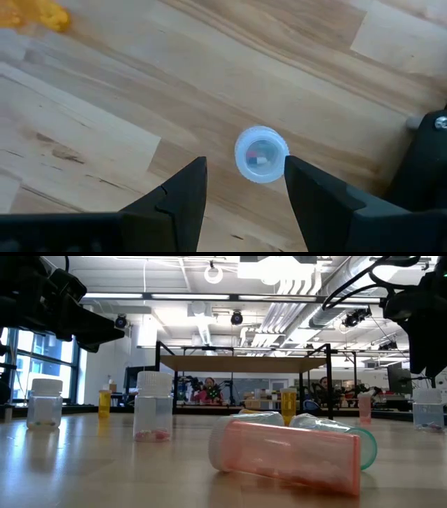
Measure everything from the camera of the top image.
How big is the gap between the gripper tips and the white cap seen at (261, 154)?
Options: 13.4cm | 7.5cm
7.5cm
